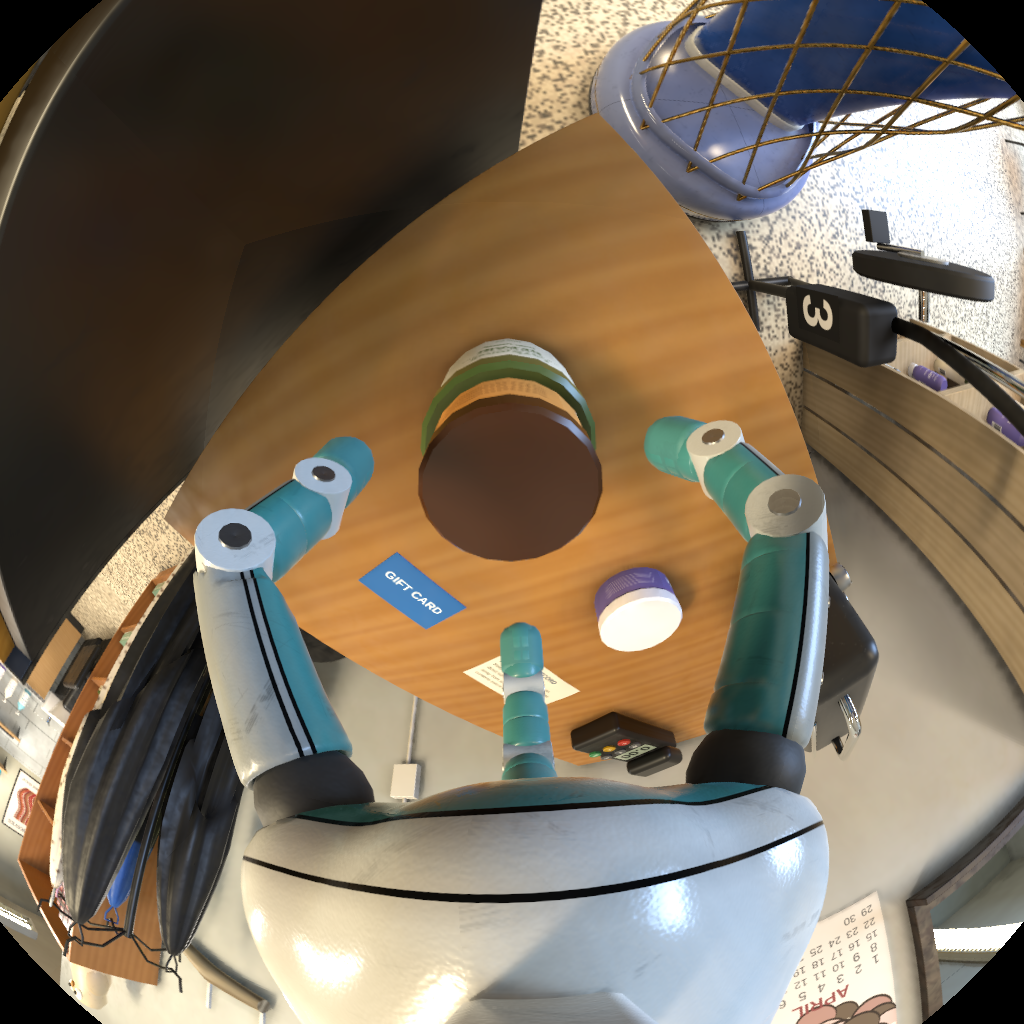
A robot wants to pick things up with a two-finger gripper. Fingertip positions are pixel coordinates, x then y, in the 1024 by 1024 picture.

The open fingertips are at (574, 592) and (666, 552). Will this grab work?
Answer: No

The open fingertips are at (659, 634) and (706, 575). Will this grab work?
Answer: No

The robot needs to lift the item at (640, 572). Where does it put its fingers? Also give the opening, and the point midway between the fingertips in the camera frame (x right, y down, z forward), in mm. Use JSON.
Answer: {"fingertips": [[587, 616], [680, 583]], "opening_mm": 90, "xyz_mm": [109, 79, 337]}

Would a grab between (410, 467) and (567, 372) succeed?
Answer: Yes

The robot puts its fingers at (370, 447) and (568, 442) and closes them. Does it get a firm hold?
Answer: No

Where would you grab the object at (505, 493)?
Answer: [[410, 460], [605, 453]]

